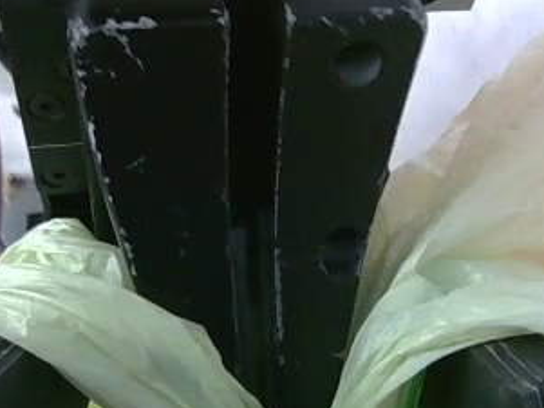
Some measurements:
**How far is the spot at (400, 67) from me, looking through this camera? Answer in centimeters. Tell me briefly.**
The spot at (400, 67) is at a depth of 10.3 cm.

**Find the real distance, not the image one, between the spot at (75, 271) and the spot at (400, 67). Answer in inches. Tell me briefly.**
The spot at (75, 271) and the spot at (400, 67) are 2.5 in apart.

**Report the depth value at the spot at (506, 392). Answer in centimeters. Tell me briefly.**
Relative to the camera, the spot at (506, 392) sits at a depth of 8.7 cm.

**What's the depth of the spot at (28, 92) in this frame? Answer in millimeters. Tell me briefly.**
In this image, the depth of the spot at (28, 92) is roughly 113 mm.

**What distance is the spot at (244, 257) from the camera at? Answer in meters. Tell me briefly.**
The depth of the spot at (244, 257) is 0.119 m.

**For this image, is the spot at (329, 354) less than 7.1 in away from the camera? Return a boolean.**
True

